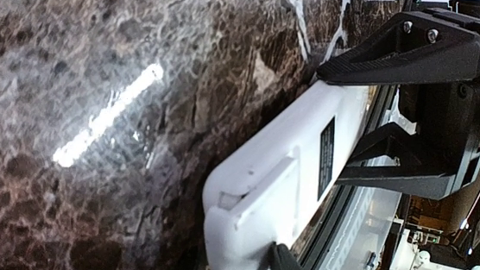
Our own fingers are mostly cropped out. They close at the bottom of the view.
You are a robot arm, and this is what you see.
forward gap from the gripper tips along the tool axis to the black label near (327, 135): 4 centimetres
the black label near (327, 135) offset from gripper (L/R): right: 4 centimetres
